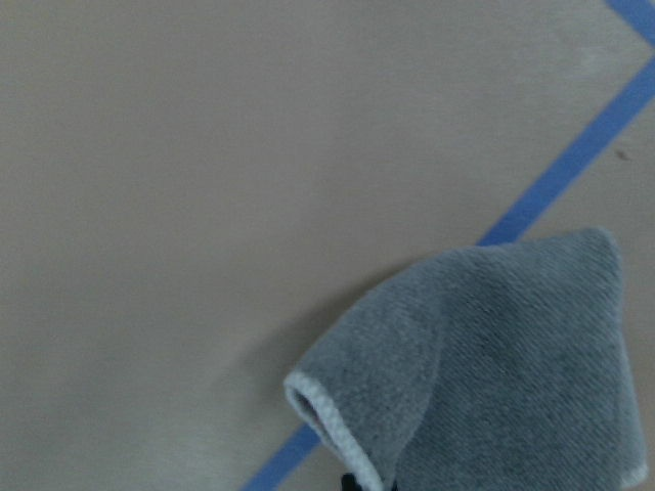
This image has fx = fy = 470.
Can the camera see the cloth right now? True or false?
True

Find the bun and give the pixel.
No bun in view

